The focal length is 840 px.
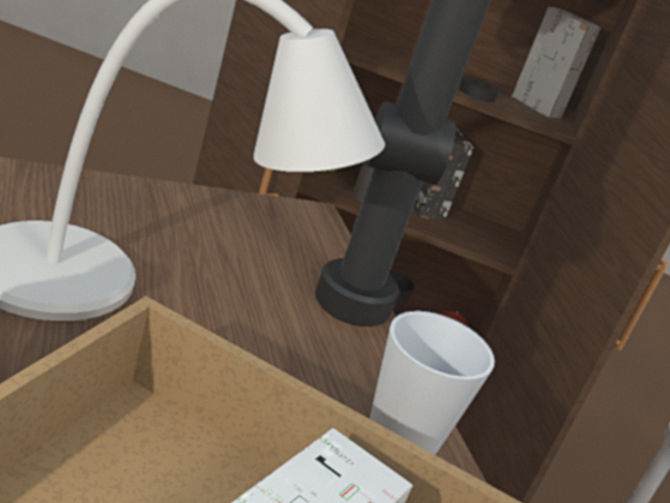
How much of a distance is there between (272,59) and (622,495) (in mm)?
1296

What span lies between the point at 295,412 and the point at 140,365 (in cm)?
13.6

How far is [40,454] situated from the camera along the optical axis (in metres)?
0.580

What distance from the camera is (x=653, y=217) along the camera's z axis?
118.1 centimetres

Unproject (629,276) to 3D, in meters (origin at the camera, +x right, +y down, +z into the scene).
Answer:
(0.423, 0.036, 1.210)

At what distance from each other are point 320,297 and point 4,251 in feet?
0.987

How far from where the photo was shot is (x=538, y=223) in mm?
1487

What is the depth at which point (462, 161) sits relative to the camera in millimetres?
1566

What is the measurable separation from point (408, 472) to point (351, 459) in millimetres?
56

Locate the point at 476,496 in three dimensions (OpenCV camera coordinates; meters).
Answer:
(0.095, 0.165, 0.571)

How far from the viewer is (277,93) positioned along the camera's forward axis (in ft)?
2.062

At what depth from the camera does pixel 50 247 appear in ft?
2.449

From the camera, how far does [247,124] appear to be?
1441 mm

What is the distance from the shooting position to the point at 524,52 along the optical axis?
1.554m

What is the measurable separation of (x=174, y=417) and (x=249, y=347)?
128 mm

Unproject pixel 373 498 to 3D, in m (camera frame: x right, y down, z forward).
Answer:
(0.024, 0.154, 0.527)

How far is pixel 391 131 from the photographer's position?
29.91 inches
